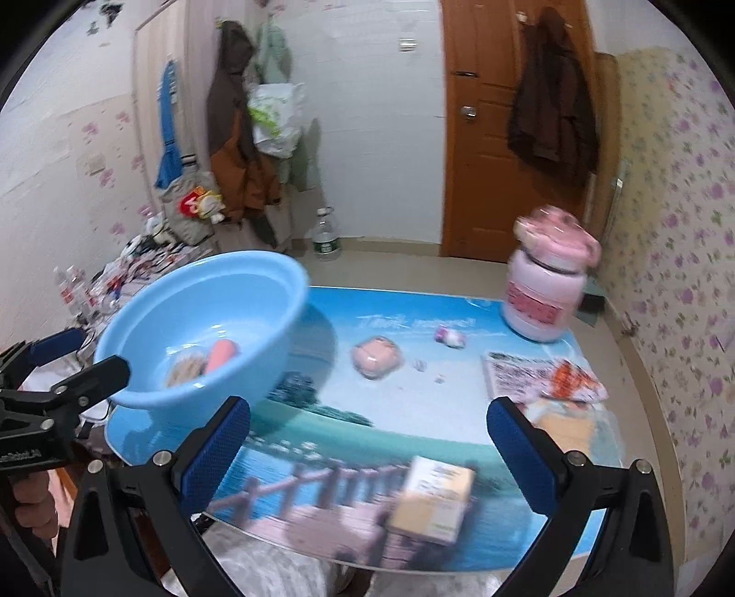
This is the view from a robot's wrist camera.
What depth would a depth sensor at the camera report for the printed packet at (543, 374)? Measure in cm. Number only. 26.8
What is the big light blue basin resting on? The table with a beach-scene cover
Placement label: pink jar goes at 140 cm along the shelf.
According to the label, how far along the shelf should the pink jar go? 140 cm
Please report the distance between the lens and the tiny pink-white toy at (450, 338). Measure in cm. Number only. 31.7
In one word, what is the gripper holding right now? Nothing
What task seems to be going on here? Small items on a table seem to be getting picked up and put into a basin.
